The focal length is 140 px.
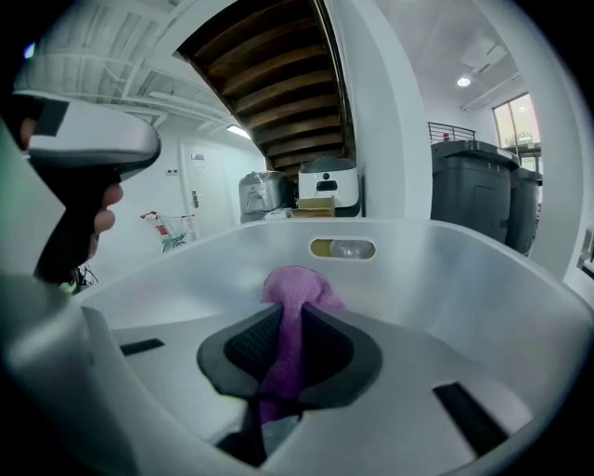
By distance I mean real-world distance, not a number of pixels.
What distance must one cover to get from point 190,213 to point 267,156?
1.684 m

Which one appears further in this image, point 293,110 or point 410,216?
point 293,110

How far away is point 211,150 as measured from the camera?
242.0 cm

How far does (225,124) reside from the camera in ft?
6.719

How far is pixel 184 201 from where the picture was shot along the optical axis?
6.707 feet

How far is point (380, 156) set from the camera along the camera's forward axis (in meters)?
0.575

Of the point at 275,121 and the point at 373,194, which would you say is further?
the point at 275,121

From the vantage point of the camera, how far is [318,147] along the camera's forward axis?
1851mm

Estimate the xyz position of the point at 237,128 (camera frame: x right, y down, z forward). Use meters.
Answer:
(-1.125, -2.047, 2.233)

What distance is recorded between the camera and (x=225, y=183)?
2.901m

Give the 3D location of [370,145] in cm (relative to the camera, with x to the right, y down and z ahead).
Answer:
(50.4, -59.0, 77.6)

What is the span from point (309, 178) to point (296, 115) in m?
1.022

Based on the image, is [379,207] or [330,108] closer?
[379,207]

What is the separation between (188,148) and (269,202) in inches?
85.12

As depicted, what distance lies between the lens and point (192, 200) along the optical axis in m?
2.187

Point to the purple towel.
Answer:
[295,282]

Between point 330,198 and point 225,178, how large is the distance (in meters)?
2.843

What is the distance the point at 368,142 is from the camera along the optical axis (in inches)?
33.43
